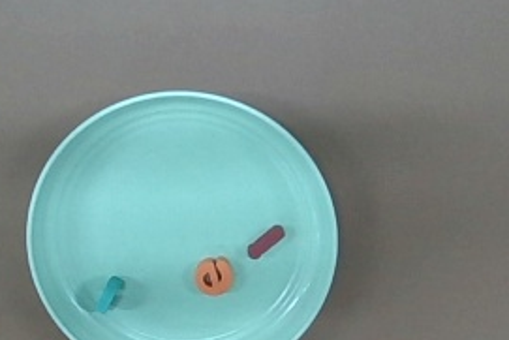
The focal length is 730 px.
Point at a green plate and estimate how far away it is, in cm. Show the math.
Pixel: (164, 183)
Endpoints: (27, 238), (337, 238)
Span in pixels = 337 - 27 = 310 px
Real span ≈ 19.7 cm
Depth = focal length * real span / span in pixels = 730 * 19.7 / 310 = 46.4 cm
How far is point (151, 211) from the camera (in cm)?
47.9
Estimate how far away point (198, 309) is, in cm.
49.8
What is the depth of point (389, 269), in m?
0.495
